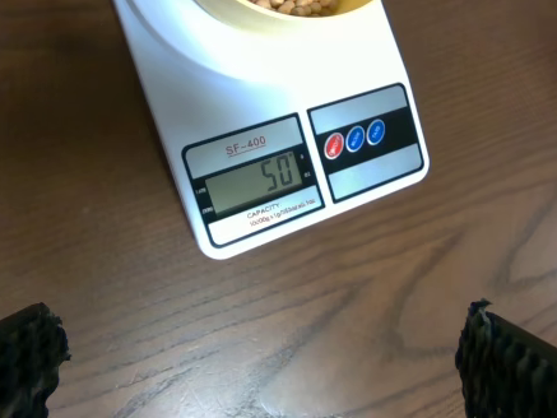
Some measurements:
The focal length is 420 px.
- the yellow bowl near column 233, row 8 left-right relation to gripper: Left
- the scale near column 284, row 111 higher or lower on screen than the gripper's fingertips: Higher
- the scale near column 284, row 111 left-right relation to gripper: Right
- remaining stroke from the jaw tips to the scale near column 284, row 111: 15.0cm
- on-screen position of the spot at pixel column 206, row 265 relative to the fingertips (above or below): Above
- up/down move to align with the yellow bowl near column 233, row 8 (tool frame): Up 6.4cm
